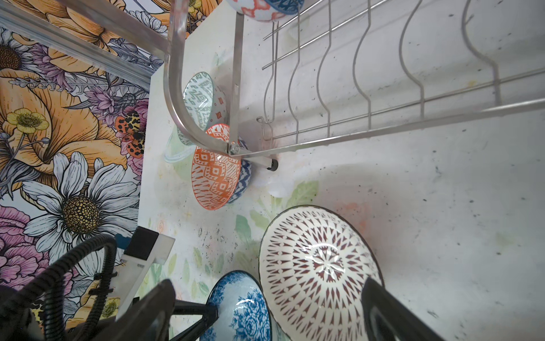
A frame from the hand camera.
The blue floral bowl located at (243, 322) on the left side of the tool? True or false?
true
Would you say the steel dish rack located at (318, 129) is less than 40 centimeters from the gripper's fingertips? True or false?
true
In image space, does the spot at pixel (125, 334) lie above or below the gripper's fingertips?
In the frame, the spot at pixel (125, 334) is below the gripper's fingertips.
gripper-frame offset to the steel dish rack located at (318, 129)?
Shift 6.7 centimeters to the right, 3.4 centimeters up and 17.3 centimeters forward.
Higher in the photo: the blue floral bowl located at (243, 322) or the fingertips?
In the photo, the fingertips appear higher than the blue floral bowl located at (243, 322).
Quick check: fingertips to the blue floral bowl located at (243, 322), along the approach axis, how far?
Something like 8.0 centimeters.
